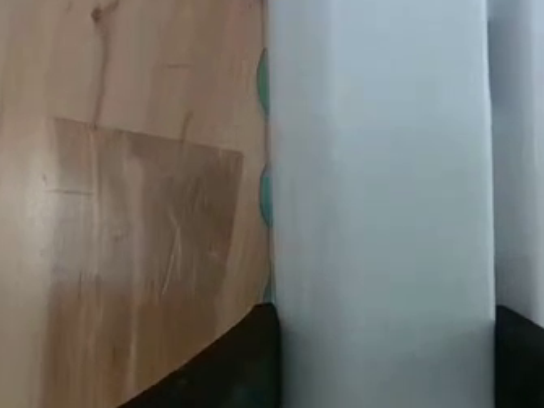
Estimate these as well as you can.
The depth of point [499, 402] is 8.6 centimeters.
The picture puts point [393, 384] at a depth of 8.5 centimeters.
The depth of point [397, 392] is 8.5 centimeters.
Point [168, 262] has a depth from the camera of 12.0 centimeters.
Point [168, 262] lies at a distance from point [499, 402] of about 7.4 centimeters.
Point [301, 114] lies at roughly 9.1 centimeters from the camera.
